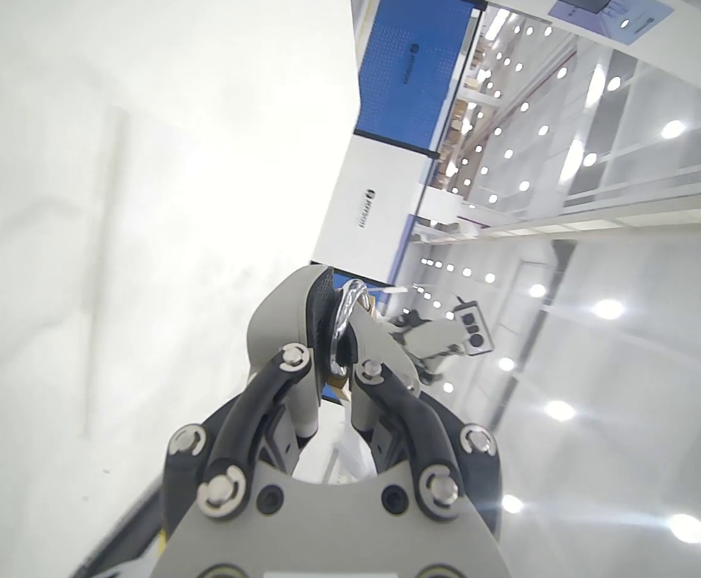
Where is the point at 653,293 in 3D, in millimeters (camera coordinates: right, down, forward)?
(6613, 104, 6280)

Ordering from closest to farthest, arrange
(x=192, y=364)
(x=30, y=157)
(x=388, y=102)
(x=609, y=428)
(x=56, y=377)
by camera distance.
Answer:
(x=30, y=157) → (x=56, y=377) → (x=192, y=364) → (x=388, y=102) → (x=609, y=428)

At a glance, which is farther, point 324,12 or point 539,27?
point 539,27

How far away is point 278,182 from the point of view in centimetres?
35.0

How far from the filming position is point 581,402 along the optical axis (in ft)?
23.402

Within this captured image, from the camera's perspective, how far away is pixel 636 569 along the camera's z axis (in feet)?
16.752

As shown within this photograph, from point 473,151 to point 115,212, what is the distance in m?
12.352

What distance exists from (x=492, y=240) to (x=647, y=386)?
6.089 m

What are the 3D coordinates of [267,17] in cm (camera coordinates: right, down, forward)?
(-6.2, -20.3, 21.2)

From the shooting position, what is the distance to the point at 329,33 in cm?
33.9

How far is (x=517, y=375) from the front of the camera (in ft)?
29.145

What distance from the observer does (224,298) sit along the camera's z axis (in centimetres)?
31.3

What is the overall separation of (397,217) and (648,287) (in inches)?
272.94

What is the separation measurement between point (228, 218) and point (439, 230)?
1160.4 centimetres

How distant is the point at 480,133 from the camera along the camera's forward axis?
10380 millimetres

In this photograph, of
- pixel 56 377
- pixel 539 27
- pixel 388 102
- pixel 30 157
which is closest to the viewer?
pixel 30 157

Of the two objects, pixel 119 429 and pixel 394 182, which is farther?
pixel 394 182

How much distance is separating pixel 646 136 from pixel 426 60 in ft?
23.128

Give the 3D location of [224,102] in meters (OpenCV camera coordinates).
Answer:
(-0.088, -0.130, 0.202)

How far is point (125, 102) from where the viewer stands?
13.0 centimetres

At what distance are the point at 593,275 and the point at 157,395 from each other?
32.514 ft

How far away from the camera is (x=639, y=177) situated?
6553 mm

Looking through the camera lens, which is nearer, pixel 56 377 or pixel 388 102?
pixel 56 377
